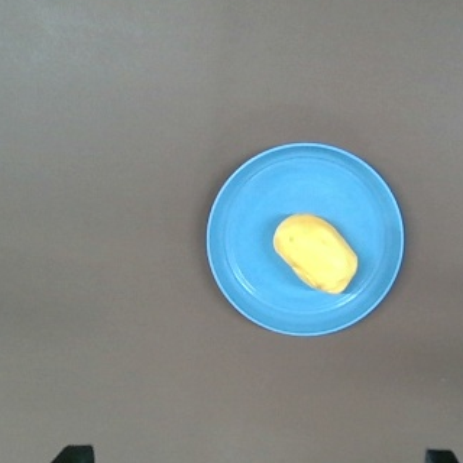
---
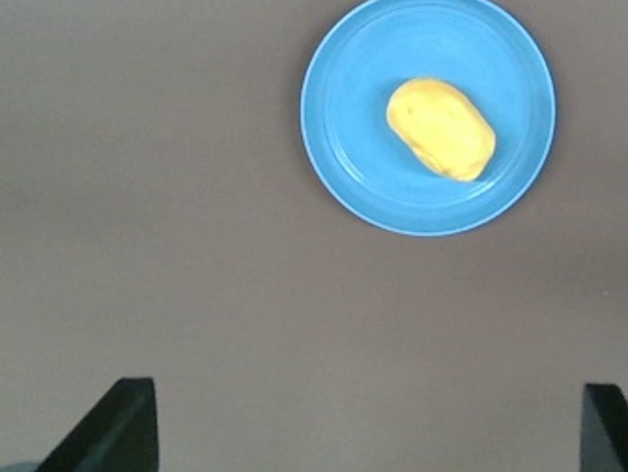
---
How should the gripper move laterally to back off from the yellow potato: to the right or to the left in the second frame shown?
left
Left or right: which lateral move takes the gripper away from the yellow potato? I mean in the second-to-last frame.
left
